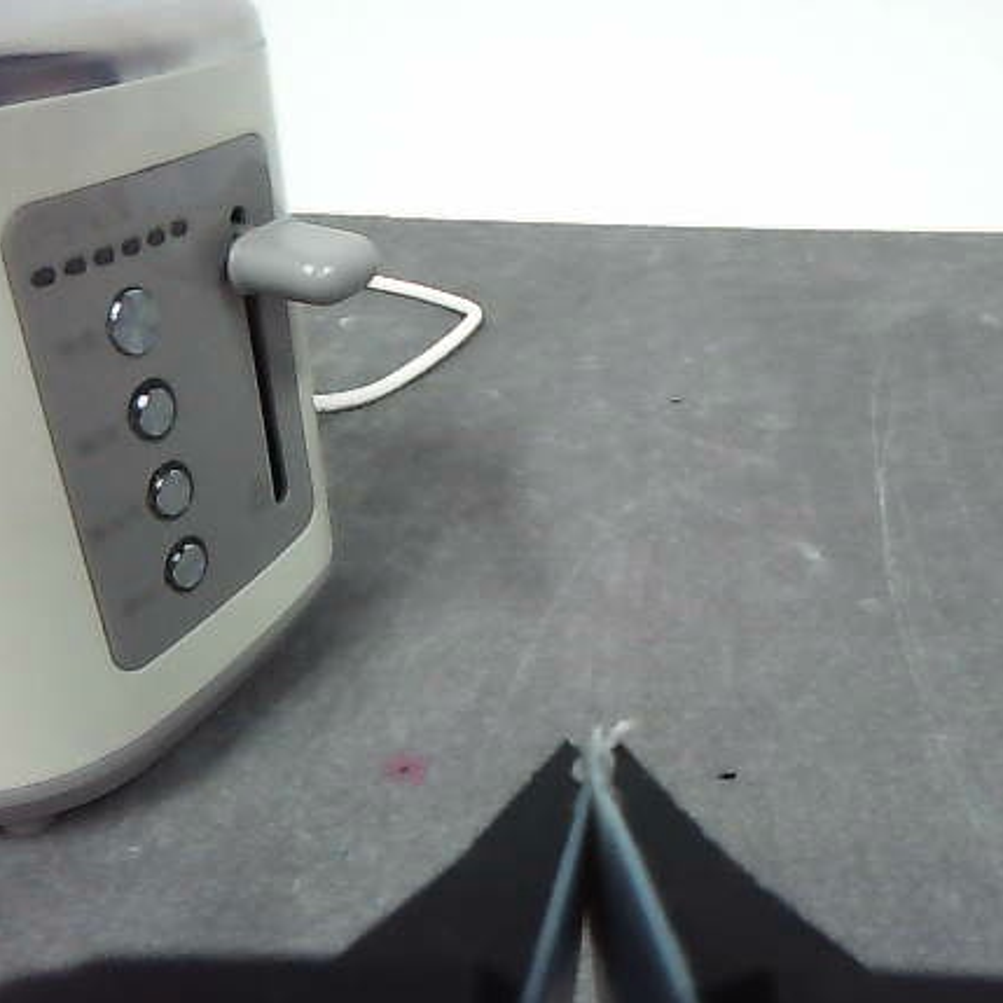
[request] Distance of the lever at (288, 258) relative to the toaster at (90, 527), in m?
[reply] 0.074 m
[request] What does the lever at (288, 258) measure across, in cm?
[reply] 3.2 cm
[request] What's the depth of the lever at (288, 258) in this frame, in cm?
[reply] 24.2 cm
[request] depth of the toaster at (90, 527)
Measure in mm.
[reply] 226 mm
